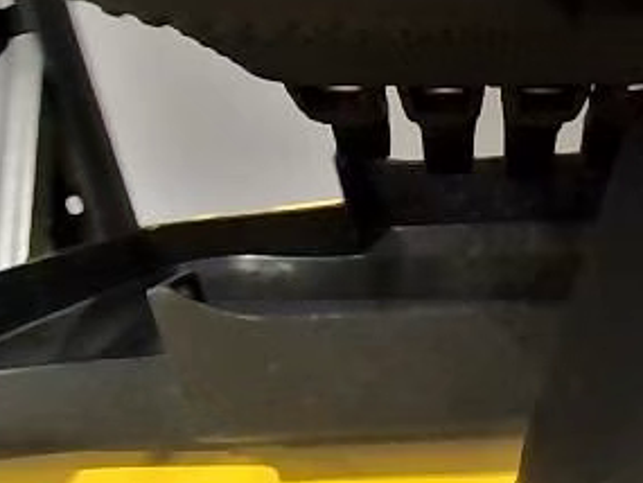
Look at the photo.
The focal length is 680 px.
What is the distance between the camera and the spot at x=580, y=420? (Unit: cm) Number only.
7.3
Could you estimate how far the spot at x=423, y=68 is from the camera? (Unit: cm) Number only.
7.7
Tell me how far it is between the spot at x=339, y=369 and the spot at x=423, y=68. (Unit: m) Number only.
0.075
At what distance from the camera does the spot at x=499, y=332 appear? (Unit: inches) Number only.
4.8
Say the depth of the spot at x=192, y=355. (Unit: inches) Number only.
6.1
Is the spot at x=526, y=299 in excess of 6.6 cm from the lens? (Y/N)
Y
